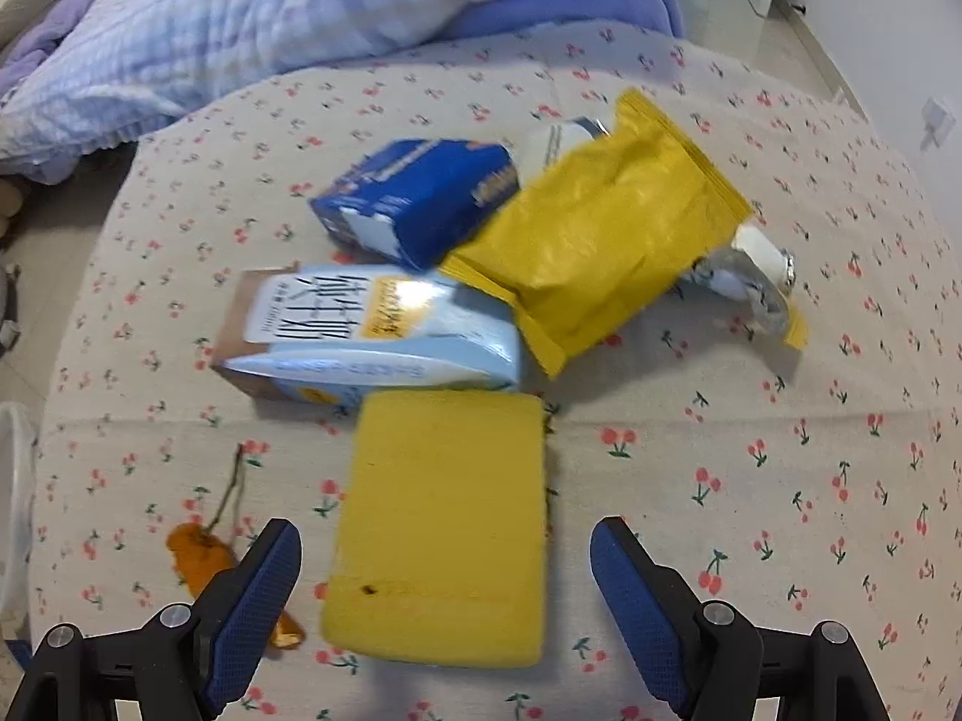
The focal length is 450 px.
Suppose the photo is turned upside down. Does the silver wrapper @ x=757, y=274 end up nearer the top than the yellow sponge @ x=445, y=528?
no
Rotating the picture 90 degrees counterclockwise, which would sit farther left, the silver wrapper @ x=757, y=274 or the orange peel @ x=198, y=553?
the silver wrapper
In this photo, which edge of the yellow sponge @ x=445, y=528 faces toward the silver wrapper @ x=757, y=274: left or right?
right
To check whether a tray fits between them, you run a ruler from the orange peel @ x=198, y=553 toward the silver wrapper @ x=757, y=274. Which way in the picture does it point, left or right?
right
